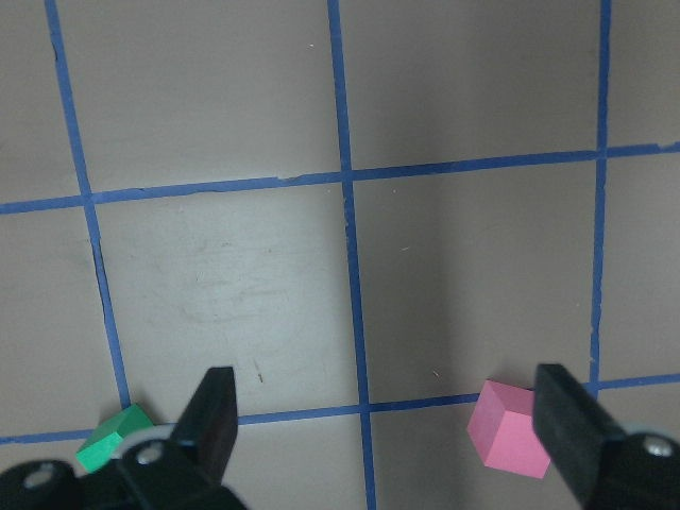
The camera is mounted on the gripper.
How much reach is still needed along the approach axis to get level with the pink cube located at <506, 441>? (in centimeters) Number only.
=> 26.9
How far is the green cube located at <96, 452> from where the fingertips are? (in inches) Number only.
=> 16.2
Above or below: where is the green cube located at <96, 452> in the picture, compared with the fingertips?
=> below
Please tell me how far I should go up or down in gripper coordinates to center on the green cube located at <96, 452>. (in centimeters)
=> 20.3 down
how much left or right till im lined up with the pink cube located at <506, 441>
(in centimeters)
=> 12.8 to the right
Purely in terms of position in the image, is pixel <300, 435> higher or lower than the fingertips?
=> lower
